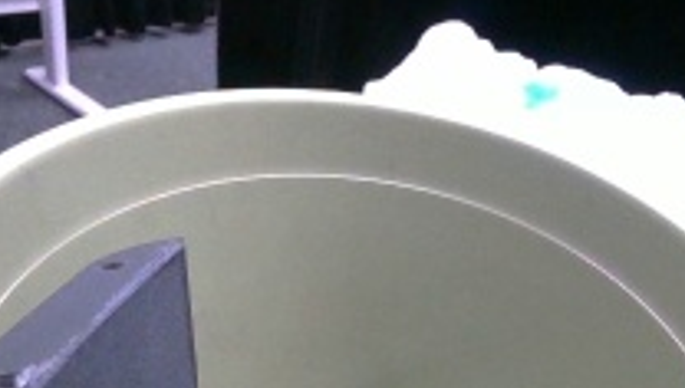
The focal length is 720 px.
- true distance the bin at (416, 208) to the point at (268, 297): 2.5 in
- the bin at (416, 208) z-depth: 10.4 in
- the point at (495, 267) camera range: 10.0 in
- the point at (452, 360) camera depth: 10.6 in
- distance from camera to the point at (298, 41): 69.6 in
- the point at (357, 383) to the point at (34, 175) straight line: 5.9 in
